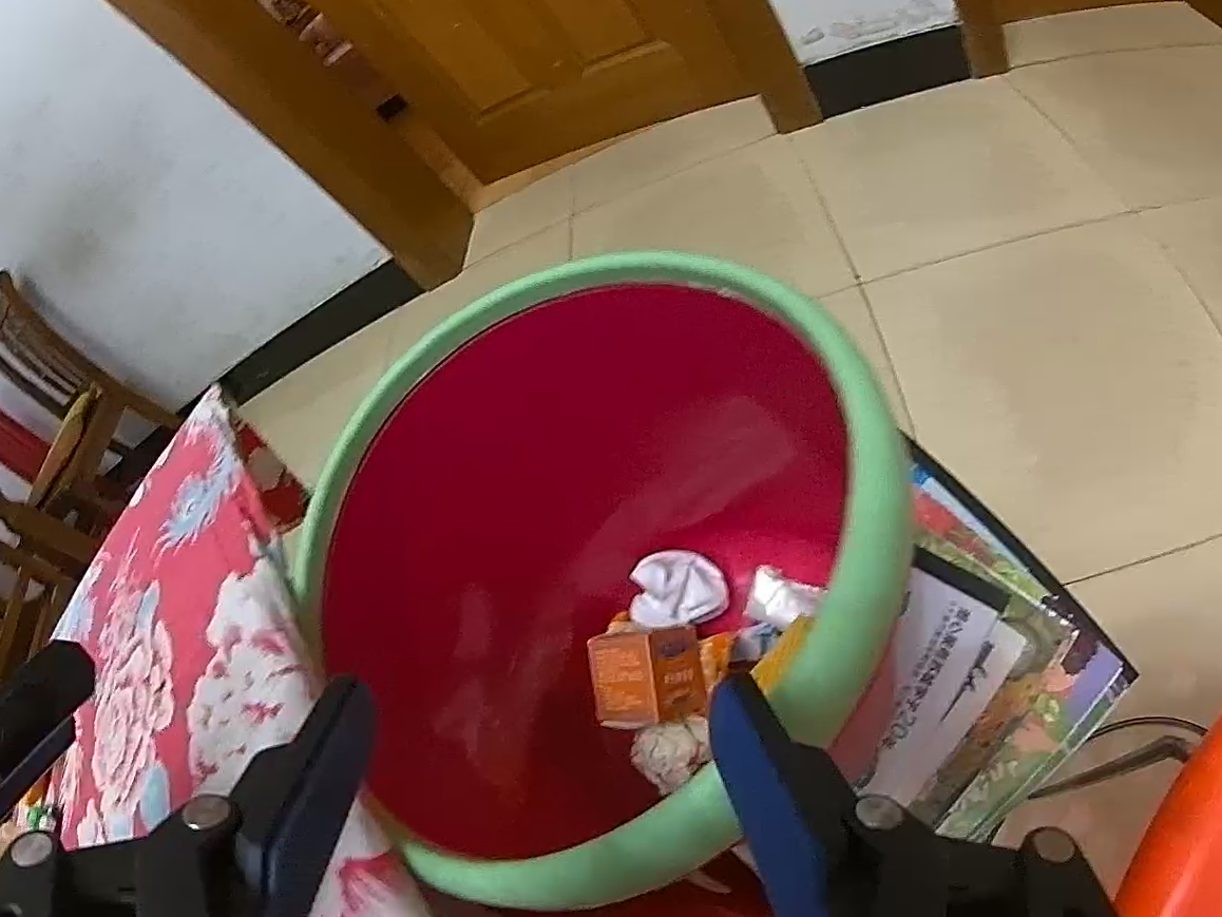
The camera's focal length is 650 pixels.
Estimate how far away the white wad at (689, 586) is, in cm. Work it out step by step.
True span ≈ 6.1 cm
Edges: (638, 590), (729, 584)
Span in pixels = √((729 − 638)² + (590 − 584)²) = 91 px
Depth = focal length × true span ÷ span in pixels = 650 × 6.1 ÷ 91 = 43.6 cm
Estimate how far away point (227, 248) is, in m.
1.368
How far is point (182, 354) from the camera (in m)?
1.682
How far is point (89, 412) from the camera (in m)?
1.600
